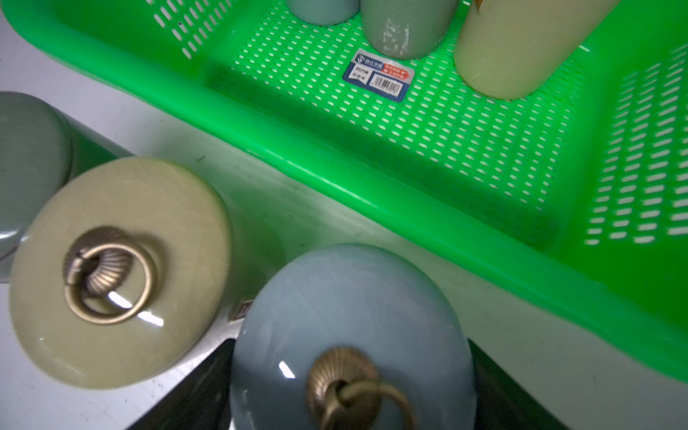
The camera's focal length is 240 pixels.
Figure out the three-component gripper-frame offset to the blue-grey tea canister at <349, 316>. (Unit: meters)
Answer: 0.001 metres right / 0.032 metres up / 0.013 metres back
